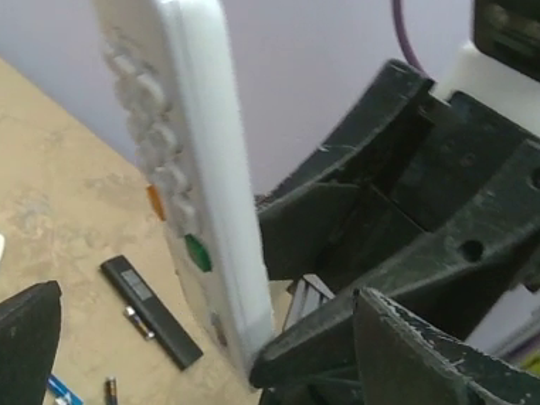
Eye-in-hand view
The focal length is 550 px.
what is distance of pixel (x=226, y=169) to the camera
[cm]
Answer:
The distance between the lens and pixel (x=226, y=169) is 13 cm.
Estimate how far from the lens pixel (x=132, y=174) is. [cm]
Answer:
In camera coordinates, pixel (x=132, y=174) has a depth of 81 cm.
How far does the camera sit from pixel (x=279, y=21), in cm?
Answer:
The depth of pixel (x=279, y=21) is 75 cm.
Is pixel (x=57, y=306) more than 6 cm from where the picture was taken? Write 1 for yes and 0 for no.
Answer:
1
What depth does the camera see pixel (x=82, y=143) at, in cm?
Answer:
Measured from the camera, pixel (x=82, y=143) is 78 cm away.
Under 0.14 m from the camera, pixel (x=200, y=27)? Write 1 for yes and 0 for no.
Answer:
1
